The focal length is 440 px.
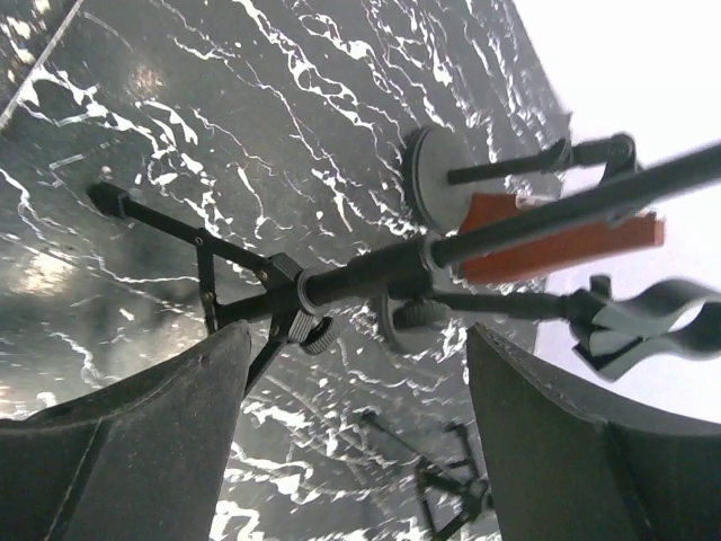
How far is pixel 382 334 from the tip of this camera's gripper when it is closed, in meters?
0.27

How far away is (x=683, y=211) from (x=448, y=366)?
47.7 centimetres

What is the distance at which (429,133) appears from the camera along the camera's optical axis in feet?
1.49

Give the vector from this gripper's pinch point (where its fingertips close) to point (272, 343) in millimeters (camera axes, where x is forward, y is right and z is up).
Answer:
(62, -41, -13)

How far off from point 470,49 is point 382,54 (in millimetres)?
187

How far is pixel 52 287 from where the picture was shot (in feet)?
0.73

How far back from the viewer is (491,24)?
1.937 feet

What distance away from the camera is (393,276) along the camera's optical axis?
16.9 centimetres

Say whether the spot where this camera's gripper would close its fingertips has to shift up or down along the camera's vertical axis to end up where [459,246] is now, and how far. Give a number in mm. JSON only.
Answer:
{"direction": "up", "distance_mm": 30}

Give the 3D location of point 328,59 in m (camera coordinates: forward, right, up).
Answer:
(0.364, -0.027, 0.179)

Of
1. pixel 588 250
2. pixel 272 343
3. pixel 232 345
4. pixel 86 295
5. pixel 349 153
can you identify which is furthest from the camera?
pixel 588 250

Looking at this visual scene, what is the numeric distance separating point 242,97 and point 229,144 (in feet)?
0.12

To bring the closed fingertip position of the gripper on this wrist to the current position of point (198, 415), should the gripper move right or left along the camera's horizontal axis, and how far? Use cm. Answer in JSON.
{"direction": "left", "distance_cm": 3.6}

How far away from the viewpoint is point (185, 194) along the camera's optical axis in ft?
0.90

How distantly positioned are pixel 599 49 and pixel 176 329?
2.622 feet

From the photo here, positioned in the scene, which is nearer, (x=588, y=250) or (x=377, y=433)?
(x=377, y=433)

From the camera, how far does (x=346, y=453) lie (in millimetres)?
384

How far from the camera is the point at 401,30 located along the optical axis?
439 mm

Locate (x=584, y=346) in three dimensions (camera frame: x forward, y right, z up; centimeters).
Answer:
(29.1, 14.8, -4.7)

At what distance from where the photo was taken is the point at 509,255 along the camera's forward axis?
1.625ft

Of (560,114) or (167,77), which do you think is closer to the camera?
(167,77)

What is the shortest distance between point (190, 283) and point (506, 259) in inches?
13.78

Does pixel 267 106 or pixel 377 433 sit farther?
pixel 377 433

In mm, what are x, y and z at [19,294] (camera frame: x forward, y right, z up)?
(212, -166, -10)

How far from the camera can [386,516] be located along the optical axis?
0.43m

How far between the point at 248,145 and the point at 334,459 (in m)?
0.26

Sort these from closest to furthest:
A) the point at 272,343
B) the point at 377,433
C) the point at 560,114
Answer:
the point at 272,343
the point at 377,433
the point at 560,114
